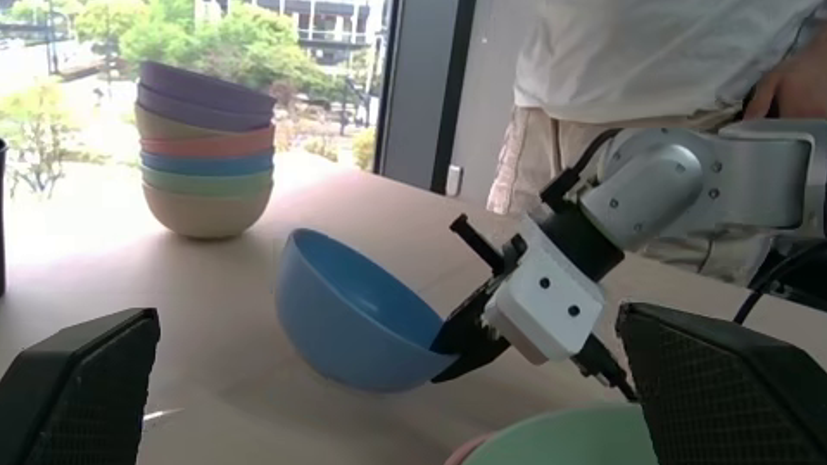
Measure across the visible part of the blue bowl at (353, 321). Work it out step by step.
Physical size ≈ 10.8 cm
Edges: (280, 267), (429, 379)
Size in pixels = √((429 - 280)² + (379 - 267)²) = 186 px
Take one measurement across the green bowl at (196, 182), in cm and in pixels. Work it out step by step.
Physical size ≈ 12.0 cm
Edges: (143, 180), (269, 185)
Size in pixels = √((269 - 143)² + (185 - 180)²) = 126 px
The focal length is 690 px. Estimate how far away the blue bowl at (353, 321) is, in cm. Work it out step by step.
Depth = focal length × physical size / size in pixels = 690 × 10.8 / 186 = 40.1 cm
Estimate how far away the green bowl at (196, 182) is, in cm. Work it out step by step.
Depth = focal length × physical size / size in pixels = 690 × 12.0 / 126 = 65.7 cm
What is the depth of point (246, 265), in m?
0.609
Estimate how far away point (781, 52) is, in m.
0.834
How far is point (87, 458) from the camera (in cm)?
7.4
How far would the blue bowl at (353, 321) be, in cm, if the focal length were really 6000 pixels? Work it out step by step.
Depth = focal length × physical size / size in pixels = 6000 × 10.8 / 186 = 348.4 cm
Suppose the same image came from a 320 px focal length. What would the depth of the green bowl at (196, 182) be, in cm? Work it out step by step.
Depth = focal length × physical size / size in pixels = 320 × 12.0 / 126 = 30.5 cm
